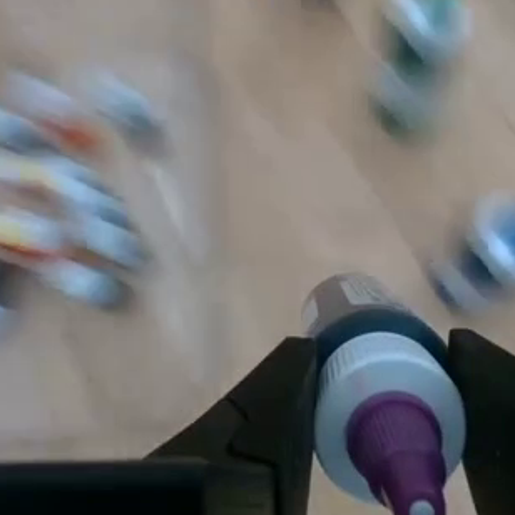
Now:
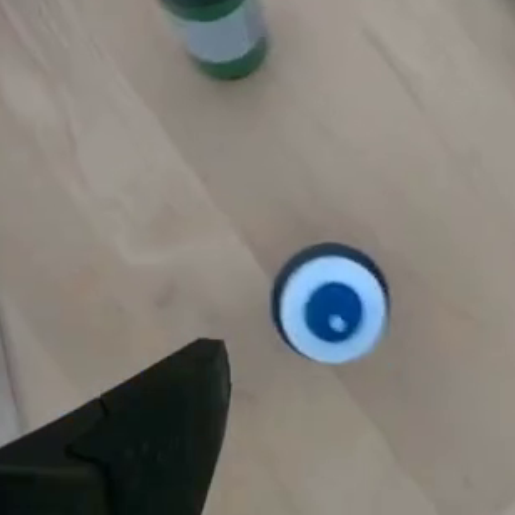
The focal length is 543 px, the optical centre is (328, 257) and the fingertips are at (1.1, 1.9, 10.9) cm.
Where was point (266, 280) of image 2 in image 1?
[422, 271]
